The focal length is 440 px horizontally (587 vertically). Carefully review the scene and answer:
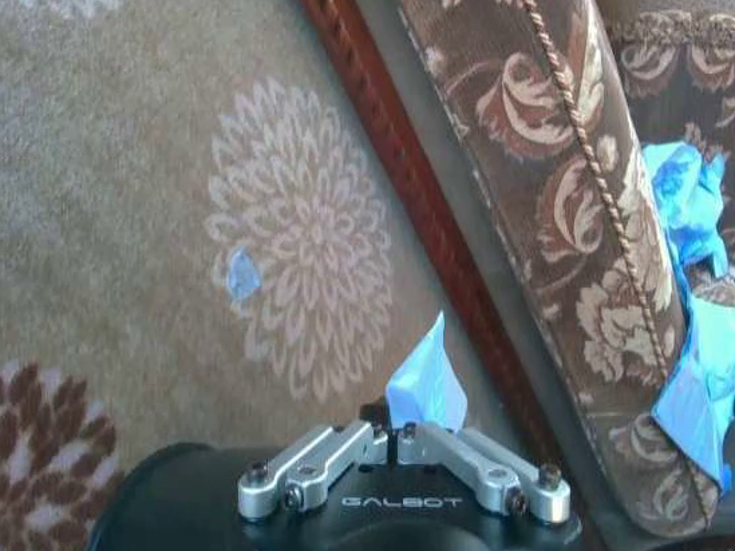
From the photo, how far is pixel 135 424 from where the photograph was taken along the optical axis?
51.8cm

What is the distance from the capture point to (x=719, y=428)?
38.36 inches

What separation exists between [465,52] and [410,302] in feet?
1.554

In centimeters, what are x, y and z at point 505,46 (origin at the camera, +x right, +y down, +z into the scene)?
(19.3, -24.1, 60.6)

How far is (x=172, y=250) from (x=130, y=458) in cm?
20.2

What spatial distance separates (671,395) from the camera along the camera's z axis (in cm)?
81.9

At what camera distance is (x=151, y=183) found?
0.579 metres

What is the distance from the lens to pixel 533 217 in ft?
2.331

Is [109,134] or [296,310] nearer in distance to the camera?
[109,134]

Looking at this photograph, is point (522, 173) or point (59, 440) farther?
point (522, 173)

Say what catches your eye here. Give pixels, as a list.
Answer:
- bag (423,379)

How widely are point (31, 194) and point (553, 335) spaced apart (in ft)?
2.631

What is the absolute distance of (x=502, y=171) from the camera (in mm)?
689

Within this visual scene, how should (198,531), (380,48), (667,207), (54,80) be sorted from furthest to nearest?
(667,207) > (380,48) > (54,80) > (198,531)

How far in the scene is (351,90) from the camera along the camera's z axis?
0.793m

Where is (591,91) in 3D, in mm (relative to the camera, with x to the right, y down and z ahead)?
(325, -201, 629)

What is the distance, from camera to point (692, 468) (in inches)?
35.55

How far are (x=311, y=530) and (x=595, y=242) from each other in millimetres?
709
